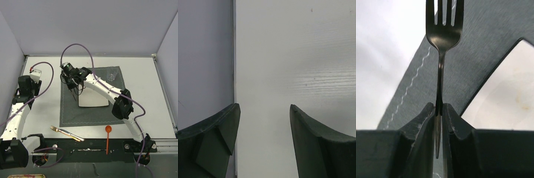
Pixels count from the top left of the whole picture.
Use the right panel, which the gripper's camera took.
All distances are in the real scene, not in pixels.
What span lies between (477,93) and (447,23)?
17.0 cm

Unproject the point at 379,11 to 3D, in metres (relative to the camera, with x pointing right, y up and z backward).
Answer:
(-0.118, 0.140, -0.257)

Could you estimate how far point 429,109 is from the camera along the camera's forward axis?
0.12 meters

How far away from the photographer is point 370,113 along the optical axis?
0.31 meters

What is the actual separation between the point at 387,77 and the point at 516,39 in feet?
0.80

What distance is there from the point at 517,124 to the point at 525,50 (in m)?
0.13

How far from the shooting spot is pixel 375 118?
0.31m

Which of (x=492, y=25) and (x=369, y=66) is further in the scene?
(x=369, y=66)

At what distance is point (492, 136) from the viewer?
1.30 inches

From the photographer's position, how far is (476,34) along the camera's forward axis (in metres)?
0.25

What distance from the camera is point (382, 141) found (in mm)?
32

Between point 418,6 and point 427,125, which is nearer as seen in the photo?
point 427,125

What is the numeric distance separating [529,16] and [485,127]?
0.20 meters

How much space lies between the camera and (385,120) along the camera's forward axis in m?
0.31

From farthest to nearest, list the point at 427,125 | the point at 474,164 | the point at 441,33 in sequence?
the point at 441,33 → the point at 427,125 → the point at 474,164

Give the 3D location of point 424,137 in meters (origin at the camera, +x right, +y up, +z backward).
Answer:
(-0.010, -0.023, -0.070)

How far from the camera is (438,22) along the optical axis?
10.9 cm
